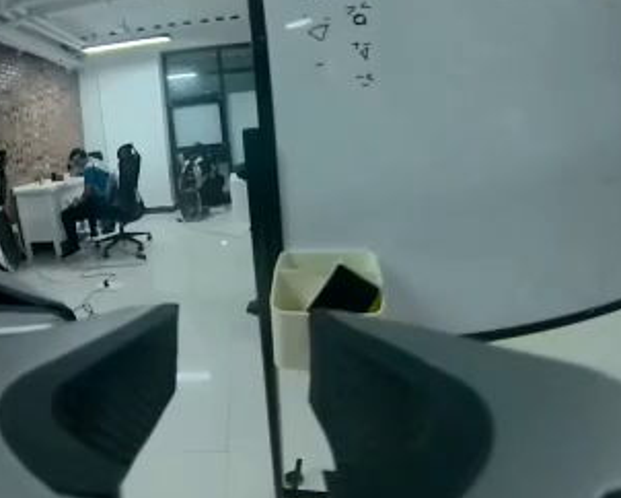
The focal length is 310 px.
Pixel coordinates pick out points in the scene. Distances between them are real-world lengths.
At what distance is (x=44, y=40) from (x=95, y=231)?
2383mm

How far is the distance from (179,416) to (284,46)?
1521mm

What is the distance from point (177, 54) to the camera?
2.841 meters

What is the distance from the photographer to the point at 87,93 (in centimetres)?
282.9

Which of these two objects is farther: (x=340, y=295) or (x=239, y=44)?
(x=239, y=44)

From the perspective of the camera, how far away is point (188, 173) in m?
3.368

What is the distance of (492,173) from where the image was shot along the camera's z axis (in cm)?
37.2

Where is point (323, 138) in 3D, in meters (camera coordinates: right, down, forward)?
(0.019, -0.132, 0.364)

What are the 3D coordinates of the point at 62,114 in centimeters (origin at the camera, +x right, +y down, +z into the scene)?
(-316.4, -155.5, 291.2)

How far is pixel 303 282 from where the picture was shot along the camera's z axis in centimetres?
37.6

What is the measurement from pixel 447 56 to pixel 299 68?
185mm

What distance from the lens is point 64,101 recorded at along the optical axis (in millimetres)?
2918

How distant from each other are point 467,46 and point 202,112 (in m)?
3.420

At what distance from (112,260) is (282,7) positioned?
3024 mm

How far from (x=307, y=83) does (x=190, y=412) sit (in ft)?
4.881

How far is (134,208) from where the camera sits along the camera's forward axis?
2.920m

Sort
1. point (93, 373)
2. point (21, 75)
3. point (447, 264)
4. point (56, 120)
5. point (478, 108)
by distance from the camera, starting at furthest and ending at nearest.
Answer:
1. point (56, 120)
2. point (21, 75)
3. point (447, 264)
4. point (478, 108)
5. point (93, 373)

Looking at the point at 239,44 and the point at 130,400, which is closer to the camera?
the point at 130,400

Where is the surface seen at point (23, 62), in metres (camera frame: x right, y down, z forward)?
(-3.112, -1.832, 2.049)

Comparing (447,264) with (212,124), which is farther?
(212,124)

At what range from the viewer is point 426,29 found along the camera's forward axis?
310 millimetres

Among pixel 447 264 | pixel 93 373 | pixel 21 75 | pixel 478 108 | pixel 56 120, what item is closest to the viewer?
pixel 93 373

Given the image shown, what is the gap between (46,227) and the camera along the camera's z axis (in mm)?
2487
